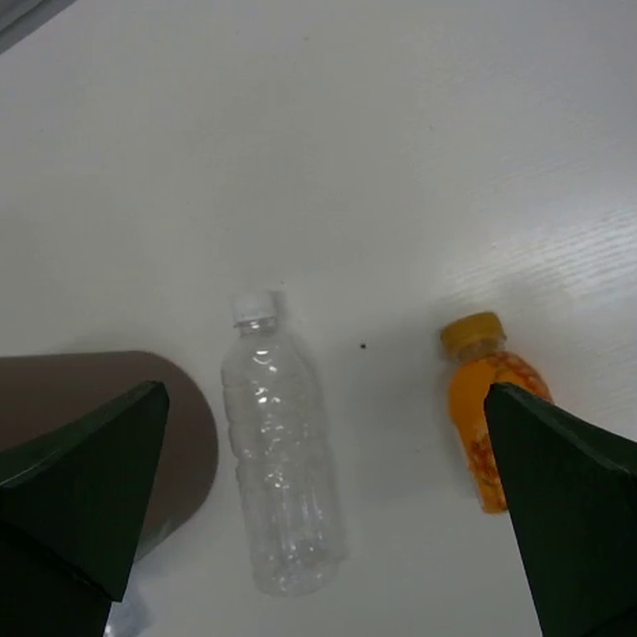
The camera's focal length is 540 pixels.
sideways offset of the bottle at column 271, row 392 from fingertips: Left by 4.5 centimeters.
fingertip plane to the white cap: 20.2 centimeters.
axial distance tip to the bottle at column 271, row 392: 15.0 centimeters.
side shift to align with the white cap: Left by 5.6 centimeters.
